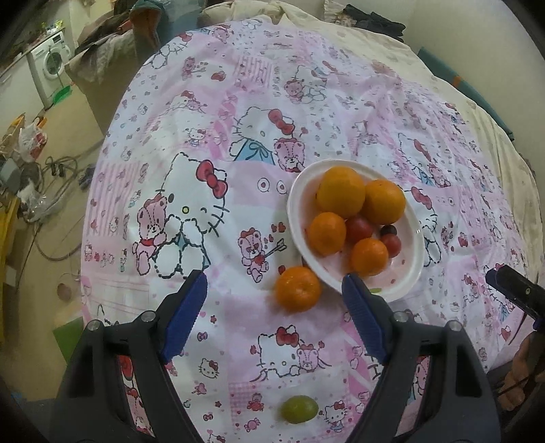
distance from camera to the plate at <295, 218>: 21.7 centimetres
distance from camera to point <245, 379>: 14.2 centimetres
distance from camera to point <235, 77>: 32.5 centimetres
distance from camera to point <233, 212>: 21.3 centimetres
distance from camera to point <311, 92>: 36.1 centimetres
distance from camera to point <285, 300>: 17.3 centimetres
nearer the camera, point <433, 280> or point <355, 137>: point <433, 280>
